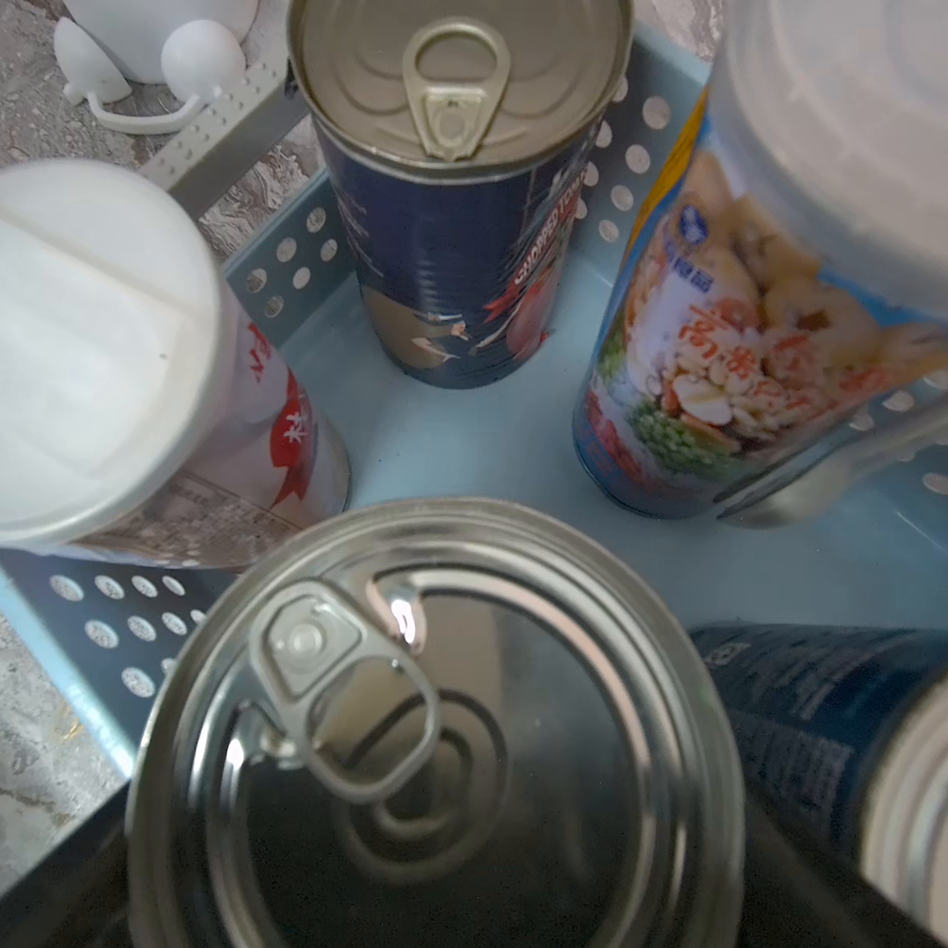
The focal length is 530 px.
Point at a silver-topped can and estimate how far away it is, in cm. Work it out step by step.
Pixel: (450, 640)
Edges: (148, 727), (727, 724)
Size in the image = √((727 − 148)² + (727 − 724)²) = 579 px
Actual size ≈ 7.0 cm
Depth = focal length × actual size / size in the image = 530 × 7.0 / 579 = 6.4 cm
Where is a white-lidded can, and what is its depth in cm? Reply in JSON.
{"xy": [74, 408], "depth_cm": 8.9}
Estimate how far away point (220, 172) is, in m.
0.149
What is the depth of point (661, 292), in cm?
10.4
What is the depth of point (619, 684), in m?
0.067
